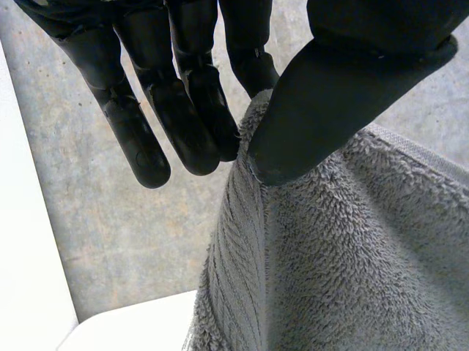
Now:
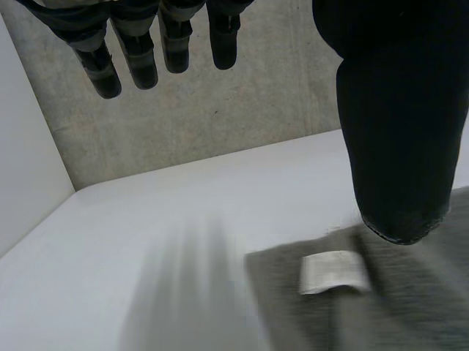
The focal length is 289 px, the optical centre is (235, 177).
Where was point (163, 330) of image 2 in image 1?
out of view
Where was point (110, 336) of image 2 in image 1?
out of view
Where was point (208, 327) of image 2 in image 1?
out of view
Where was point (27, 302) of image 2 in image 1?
out of view
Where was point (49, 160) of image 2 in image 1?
[56, 294]
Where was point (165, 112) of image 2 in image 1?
[172, 241]
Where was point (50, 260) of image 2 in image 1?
out of view
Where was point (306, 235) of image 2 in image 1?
out of view
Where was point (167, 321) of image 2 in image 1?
out of view
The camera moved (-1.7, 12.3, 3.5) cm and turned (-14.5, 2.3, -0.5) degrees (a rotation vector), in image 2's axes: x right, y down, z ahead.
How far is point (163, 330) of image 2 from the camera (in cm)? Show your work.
Same point in image 1: out of view, so can't triangulate
Depth by eye ~ 22.9 cm
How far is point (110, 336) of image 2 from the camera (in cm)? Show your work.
Same point in image 1: out of view, so can't triangulate
Depth by eye ~ 23.4 cm
